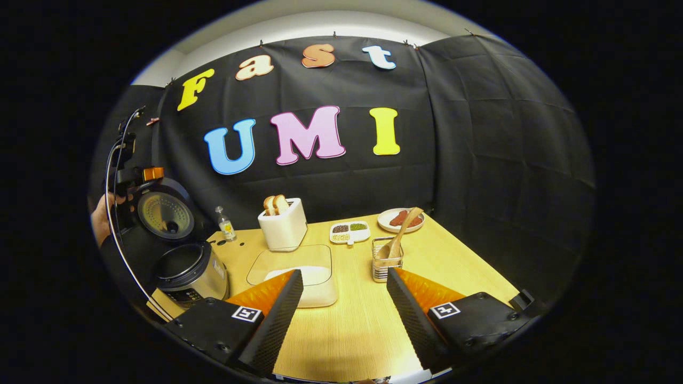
Estimate how far from the lens the surface at 410,112 is. Use mm.
884 millimetres.
Measure how far the surface at 410,112 and the surface at 443,199 are from each other. Use mm.
approx 677 millimetres
How far is the surface at 358,165 to the surface at 400,100, in mm?
My estimate is 554 millimetres.
Based on this photo, what's the distance between the surface at 300,234 and the surface at 350,183, in mm?
About 420 millimetres, straight-line.
what is distance of the surface at 358,165 to the camera
Use mm.
The depth is 902 millimetres.
What's the distance from my viewpoint to the surface at 350,183, in mm?
Estimated at 919 millimetres.
